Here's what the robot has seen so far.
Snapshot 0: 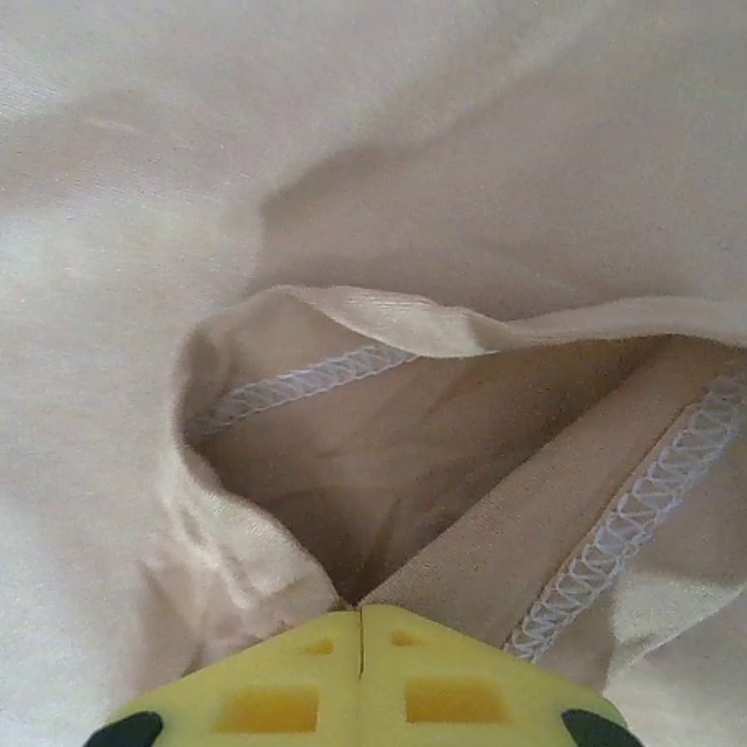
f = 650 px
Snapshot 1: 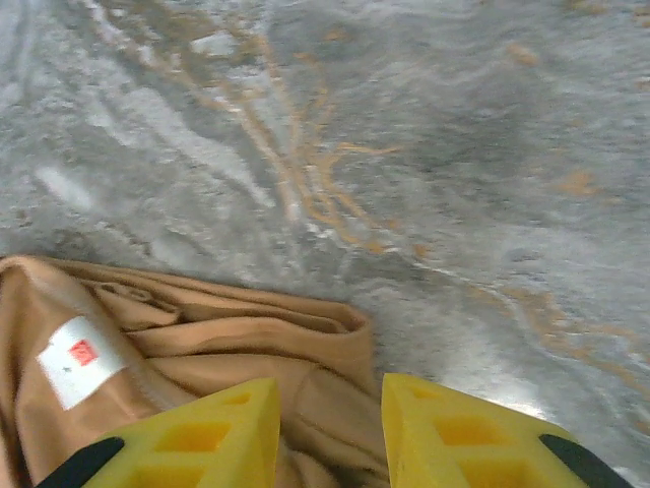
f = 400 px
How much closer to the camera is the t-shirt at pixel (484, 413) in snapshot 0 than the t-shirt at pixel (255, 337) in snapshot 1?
4.5 cm.

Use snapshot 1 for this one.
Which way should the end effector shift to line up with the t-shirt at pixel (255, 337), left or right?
Left.

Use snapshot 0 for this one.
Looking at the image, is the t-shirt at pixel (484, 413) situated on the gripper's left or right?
Right.

